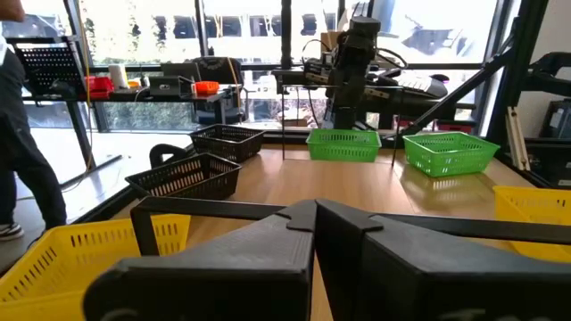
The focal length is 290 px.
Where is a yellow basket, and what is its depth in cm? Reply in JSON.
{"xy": [78, 250], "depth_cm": 33.7}
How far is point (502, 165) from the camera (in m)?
0.701
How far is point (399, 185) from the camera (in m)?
0.569
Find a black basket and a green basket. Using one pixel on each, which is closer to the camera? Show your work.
Black basket: pixel (238, 145), depth ≈ 67.5 cm
Green basket: pixel (447, 154), depth ≈ 60.5 cm
Compare the depths: 60.5 < 67.5
Closer: green basket
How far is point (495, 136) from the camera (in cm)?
73.8
